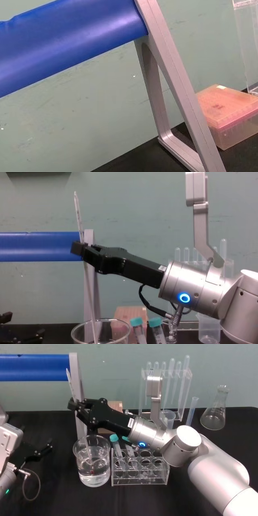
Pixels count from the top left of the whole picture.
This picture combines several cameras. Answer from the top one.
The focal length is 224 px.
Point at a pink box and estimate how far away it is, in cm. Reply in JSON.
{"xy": [229, 114], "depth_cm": 29.6}
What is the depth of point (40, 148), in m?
0.66
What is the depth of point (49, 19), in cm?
21.7
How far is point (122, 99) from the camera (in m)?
0.67
